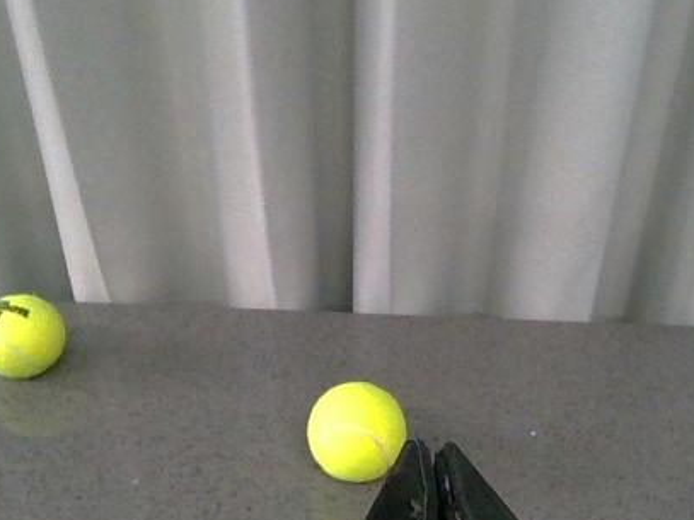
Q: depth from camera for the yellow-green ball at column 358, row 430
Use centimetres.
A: 43.0 cm
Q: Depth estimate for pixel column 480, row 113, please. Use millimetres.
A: 583 mm
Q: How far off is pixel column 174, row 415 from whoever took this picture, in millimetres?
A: 525 mm
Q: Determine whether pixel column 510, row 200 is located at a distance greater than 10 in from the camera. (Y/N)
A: Y
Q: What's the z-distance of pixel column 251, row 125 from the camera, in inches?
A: 22.4 in
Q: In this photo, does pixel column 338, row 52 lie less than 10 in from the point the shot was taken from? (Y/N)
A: N
